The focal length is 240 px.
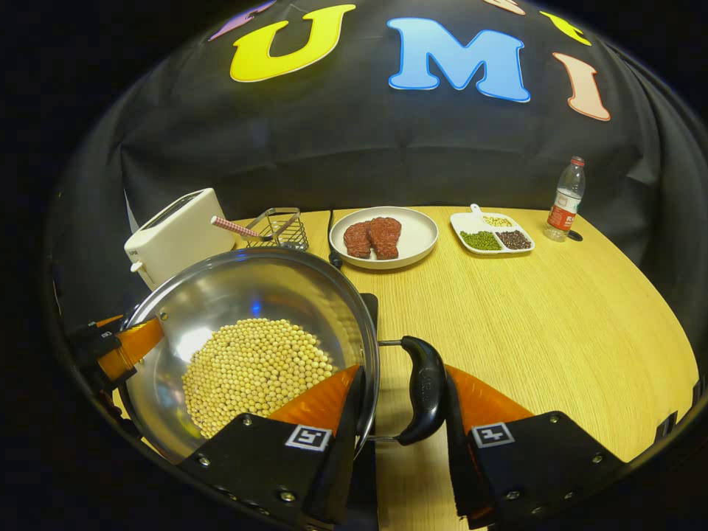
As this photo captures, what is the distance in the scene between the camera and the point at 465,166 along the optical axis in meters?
0.481

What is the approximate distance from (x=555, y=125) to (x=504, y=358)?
634 millimetres

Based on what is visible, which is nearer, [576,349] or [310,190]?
[576,349]

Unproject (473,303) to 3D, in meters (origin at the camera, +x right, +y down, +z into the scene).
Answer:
(0.168, 0.062, 0.302)

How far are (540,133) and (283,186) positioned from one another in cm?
68.2

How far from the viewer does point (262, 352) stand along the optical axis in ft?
0.684

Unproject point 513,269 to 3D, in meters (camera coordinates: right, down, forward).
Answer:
(0.272, 0.007, 0.342)

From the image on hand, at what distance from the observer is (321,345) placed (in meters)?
0.207

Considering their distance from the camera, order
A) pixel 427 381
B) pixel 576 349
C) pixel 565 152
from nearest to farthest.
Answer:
pixel 427 381 < pixel 576 349 < pixel 565 152

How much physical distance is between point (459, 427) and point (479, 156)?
0.596 metres

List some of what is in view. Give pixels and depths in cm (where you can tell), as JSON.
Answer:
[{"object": "pot", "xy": [247, 309], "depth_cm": 25.1}, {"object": "toaster", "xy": [177, 233]}]

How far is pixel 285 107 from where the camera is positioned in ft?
1.403

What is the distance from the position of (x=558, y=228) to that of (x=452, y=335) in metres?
0.382

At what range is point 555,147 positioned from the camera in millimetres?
368

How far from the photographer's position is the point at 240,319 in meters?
0.249

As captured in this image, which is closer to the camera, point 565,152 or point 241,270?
point 241,270

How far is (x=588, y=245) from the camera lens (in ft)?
1.155

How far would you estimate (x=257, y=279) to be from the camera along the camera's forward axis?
0.244 meters
